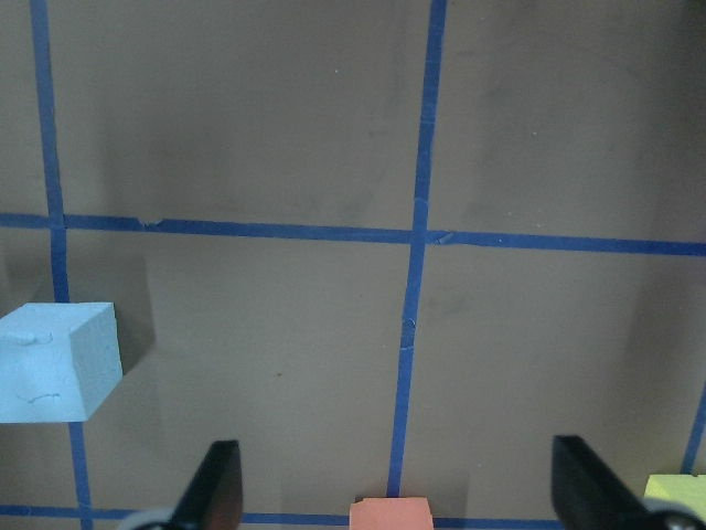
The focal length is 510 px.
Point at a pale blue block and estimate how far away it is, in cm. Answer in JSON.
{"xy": [60, 356], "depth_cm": 30.5}
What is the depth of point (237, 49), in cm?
31.6
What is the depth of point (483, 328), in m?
0.371
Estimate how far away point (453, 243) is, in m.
0.354
